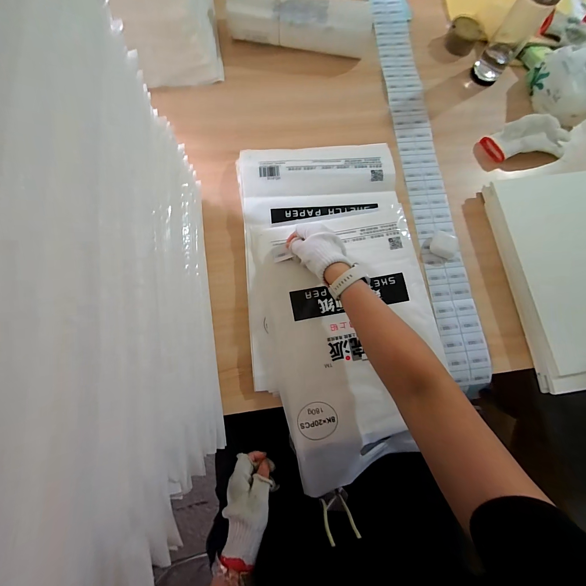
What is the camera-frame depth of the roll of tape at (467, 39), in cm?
67.8
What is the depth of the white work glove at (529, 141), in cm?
60.1
